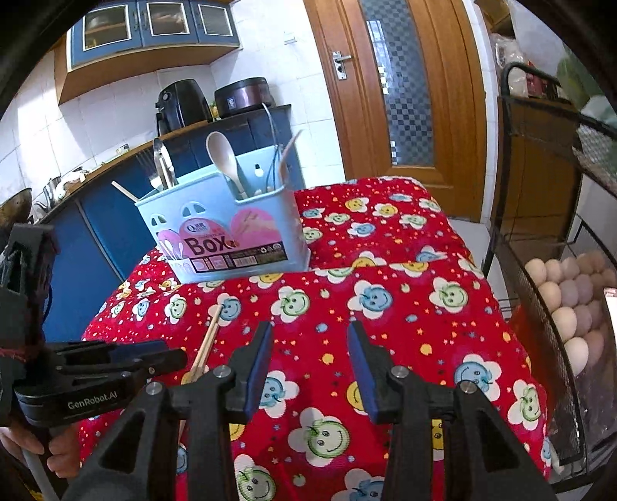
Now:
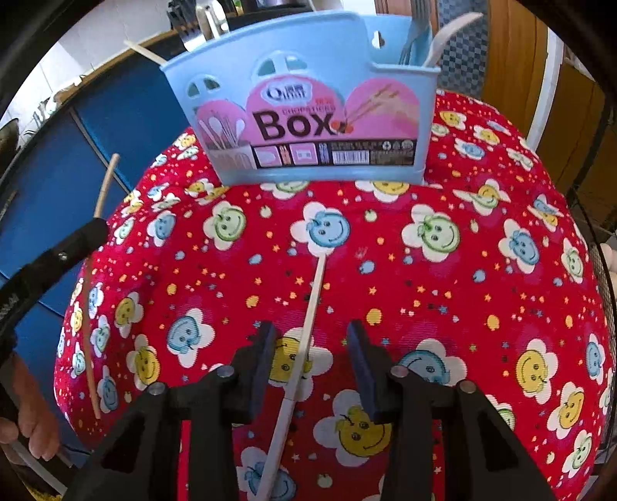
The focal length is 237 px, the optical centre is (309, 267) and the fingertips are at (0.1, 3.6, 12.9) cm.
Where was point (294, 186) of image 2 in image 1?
[215, 283]
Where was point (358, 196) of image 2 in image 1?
[248, 287]
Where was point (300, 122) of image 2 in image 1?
[210, 243]
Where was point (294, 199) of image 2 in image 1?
[213, 292]
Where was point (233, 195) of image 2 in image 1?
[182, 290]
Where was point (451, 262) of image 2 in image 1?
[299, 321]
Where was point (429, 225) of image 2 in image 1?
[288, 299]
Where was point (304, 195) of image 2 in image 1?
[219, 289]
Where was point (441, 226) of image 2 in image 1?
[296, 298]
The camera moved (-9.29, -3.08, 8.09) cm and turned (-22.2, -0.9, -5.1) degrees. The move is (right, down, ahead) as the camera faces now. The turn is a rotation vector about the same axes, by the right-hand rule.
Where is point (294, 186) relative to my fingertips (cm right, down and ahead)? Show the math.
Match in image 1: (215, 283)
Lens distortion: too large to triangulate
Depth by eye ≈ 17.1 cm
Right of the camera ≈ -1.2 cm
Down from the camera ≈ -6.1 cm
From the fingertips = (right, down, depth) − fingertips = (-1.2, -6.1, 17.1) − (0.1, 3.6, 12.9) = (-1.3, -9.7, 4.2) cm
Between the fingers? no
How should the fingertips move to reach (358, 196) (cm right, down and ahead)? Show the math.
Match in image 1: (248, 287)
Lens distortion: small
With the camera's turn undone = (248, 287) rotated by (22.2, 0.9, 5.1) degrees = (252, 187)
Disparity in x = 252 − 358 = -106 px
Pixels from centre = 252 − 309 = -57 px
Depth = (focal length × move right − pixels from centre × move ahead) / disparity = (237 × (-9.29) − (-57) × 8.09) / (-106) = (-2201.73 − (-461.13)) / (-106) = -1740.6 / (-106) = 16.4 cm
Right of the camera ≈ 3.5 cm
Down from the camera ≈ -5.2 cm
From the fingertips = (right, down, depth) − fingertips = (3.5, -5.2, 16.4) − (0.1, 3.6, 12.9) = (3.4, -8.8, 3.5) cm
Between the fingers? no
